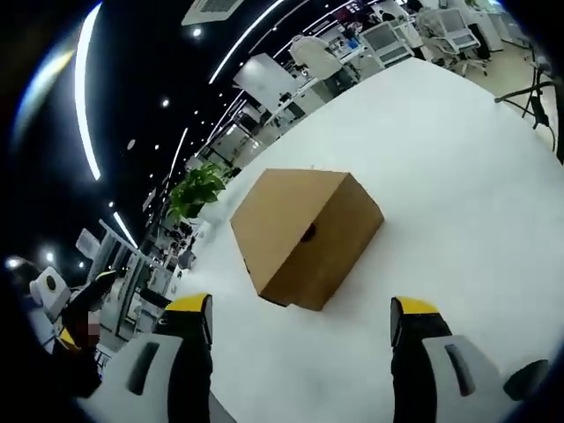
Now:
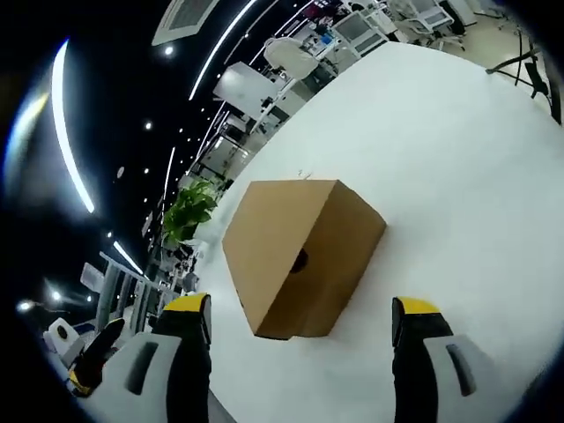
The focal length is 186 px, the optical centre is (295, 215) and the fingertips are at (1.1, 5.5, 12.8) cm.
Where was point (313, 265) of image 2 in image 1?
[316, 244]
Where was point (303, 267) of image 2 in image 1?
[311, 240]
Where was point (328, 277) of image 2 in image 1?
[326, 257]
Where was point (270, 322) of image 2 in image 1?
[273, 287]
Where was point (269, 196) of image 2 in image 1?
[282, 182]
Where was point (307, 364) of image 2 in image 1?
[301, 333]
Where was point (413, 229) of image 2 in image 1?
[408, 226]
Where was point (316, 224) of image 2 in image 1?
[324, 208]
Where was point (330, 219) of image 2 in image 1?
[336, 206]
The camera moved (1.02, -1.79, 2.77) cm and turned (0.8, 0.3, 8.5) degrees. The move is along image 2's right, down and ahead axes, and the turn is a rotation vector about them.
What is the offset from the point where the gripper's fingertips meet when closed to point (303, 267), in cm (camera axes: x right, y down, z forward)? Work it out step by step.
Same point in image 1: (311, 240)
Lens distortion: small
Corrected for the turn = (311, 240) rotated by (-0.8, -0.3, -8.5) degrees = (314, 240)
Parallax in y = 240 − 267 = -27 px
Pixels from centre = 240 − 215 = 25 px
Depth = (focal length × move down − pixels from centre × move ahead) / parallax = (186 × (-1.79) − 25 × 2.77) / (-27) = (-332.94 − 69.25) / (-27) = -402.19 / (-27) = 14.9 cm
Right of the camera = (x − centre x) × depth / focal length = (303 − 295) × 14.9 / 186 = 0.6 cm
Down from the camera = (y − centre y) × depth / focal length = (267 − 215) × 14.9 / 186 = 4.2 cm
Offset = (right, down, depth) − fingertips = (0.6, 4.2, 14.9) − (1.1, 5.5, 12.8) = (-0.5, -1.3, 2.1) cm
Between the fingers? no
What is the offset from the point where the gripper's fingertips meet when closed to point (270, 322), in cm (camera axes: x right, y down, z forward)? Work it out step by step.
Same point in image 1: (273, 287)
Lens distortion: too large to triangulate
Depth by eye ≈ 14.3 cm
Right of the camera ≈ -2.2 cm
Down from the camera ≈ 9.4 cm
Offset = (right, down, depth) − fingertips = (-2.2, 9.4, 14.3) − (1.1, 5.5, 12.8) = (-3.3, 3.9, 1.5) cm
Between the fingers? no
